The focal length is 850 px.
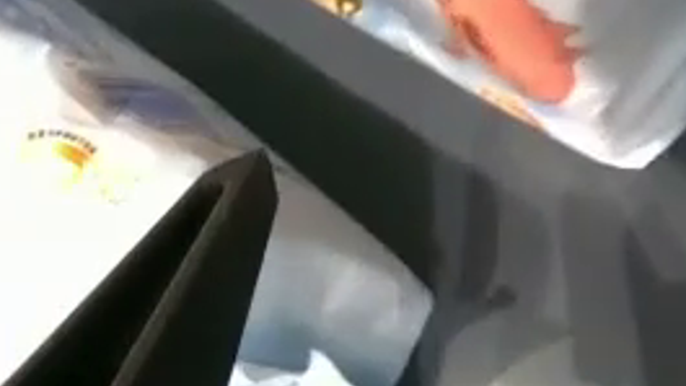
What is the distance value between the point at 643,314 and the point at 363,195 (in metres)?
0.09

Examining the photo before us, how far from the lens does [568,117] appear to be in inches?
7.68

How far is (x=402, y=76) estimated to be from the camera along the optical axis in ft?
0.87

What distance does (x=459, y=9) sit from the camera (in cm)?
18.3

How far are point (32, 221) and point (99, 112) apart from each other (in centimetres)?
2.5

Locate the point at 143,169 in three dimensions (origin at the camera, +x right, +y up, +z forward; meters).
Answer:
(-0.036, 0.004, 0.172)

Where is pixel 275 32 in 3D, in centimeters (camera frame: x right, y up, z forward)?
(-2.1, 5.2, 29.3)

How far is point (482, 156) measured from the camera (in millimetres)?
245

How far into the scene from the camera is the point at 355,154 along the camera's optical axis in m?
0.27

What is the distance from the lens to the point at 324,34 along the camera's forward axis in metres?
0.28

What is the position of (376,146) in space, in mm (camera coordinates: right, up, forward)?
(11, 14, 263)

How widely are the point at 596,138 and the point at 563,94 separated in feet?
0.08

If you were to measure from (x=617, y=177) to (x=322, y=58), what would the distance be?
10.5 centimetres

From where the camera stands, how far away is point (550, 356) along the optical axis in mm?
220

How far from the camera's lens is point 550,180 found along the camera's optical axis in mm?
233

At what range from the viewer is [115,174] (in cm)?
17.2

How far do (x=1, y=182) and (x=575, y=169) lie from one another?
0.450ft
